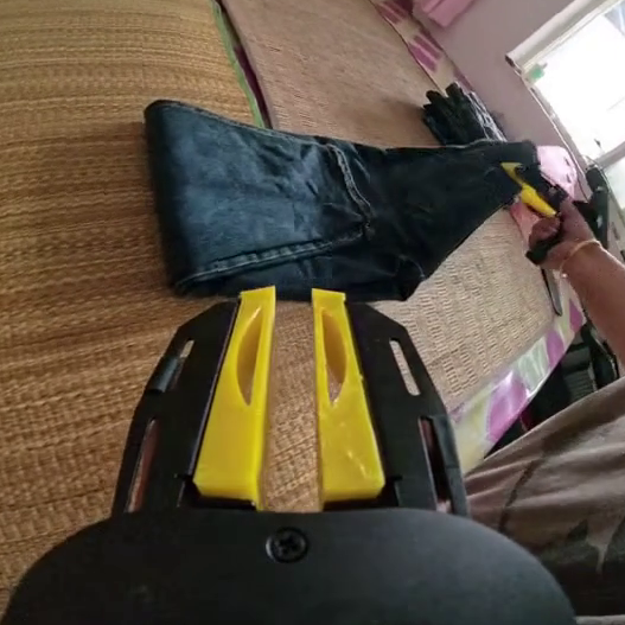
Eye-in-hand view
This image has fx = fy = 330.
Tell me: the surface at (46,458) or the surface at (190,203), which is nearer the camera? The surface at (46,458)
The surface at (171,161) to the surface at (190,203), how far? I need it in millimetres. Roughly 58 mm
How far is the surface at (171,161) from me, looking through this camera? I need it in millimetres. Roughly 324 mm
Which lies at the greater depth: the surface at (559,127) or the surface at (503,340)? The surface at (559,127)
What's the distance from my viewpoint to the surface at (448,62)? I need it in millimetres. Roughly 1444 mm
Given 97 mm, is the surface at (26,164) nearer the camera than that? No
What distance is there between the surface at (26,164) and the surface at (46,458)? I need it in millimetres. Roughly 286 mm
